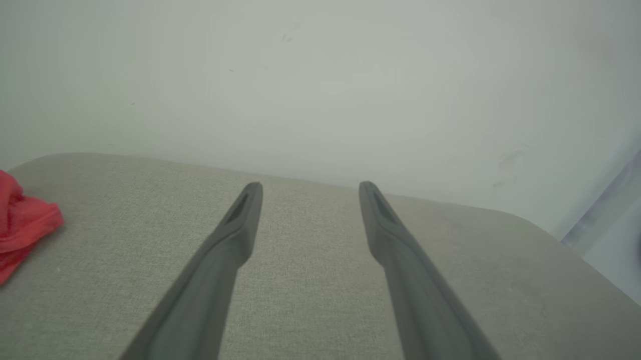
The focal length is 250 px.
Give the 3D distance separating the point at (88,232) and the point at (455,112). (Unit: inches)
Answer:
approx. 30.2 in
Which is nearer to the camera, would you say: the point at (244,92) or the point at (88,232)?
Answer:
the point at (88,232)
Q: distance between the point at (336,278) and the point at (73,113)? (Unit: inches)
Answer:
approx. 26.2 in
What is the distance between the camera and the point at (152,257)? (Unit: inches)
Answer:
approx. 10.1 in
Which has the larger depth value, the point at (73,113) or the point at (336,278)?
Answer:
the point at (73,113)
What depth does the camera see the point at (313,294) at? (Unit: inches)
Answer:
approx. 10.3 in
